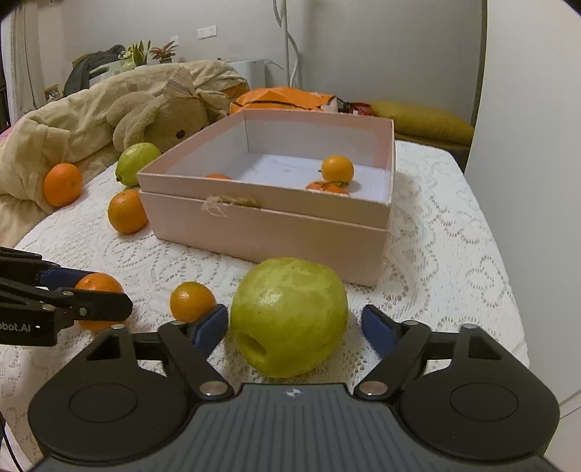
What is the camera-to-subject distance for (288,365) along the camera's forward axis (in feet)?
0.328

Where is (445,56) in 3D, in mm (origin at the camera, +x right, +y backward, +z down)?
(980, -1238, -1212)

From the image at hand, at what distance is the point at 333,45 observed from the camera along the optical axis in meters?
1.423

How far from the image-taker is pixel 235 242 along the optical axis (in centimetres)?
19.4

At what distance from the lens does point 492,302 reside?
0.523ft

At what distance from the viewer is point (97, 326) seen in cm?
13.7

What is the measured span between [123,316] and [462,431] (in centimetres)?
17.9

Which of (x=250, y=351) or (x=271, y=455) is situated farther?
(x=250, y=351)

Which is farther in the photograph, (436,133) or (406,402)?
(436,133)

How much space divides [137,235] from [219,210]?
12.8cm

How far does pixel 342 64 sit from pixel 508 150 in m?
1.406

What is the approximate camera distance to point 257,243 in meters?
0.187

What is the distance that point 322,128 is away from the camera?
310 mm

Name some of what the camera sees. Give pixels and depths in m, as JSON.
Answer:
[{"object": "mustard cushion", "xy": [421, 121], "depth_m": 1.187}, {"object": "pink box", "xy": [290, 221], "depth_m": 0.165}]

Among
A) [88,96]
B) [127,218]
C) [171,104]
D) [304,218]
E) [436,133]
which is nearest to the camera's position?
[304,218]

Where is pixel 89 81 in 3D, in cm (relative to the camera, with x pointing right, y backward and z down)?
(-186.6, -159.2, -147.4)

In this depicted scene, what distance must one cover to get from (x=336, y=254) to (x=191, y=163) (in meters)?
0.180

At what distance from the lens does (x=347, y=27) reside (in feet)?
4.306
